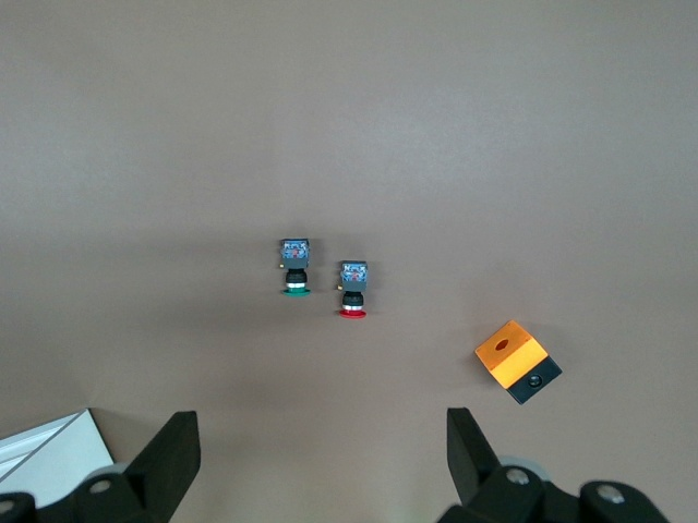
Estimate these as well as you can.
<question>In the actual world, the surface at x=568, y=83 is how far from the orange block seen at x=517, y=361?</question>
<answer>37.0cm.</answer>
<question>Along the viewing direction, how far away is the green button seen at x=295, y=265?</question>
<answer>57.2cm.</answer>
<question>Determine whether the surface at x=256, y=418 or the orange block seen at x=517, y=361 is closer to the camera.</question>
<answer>The orange block seen at x=517, y=361.</answer>
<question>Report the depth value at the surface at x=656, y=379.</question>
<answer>62.7cm.</answer>
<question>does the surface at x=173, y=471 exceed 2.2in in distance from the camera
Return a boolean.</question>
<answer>True</answer>
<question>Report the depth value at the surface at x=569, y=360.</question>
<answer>62.2cm.</answer>
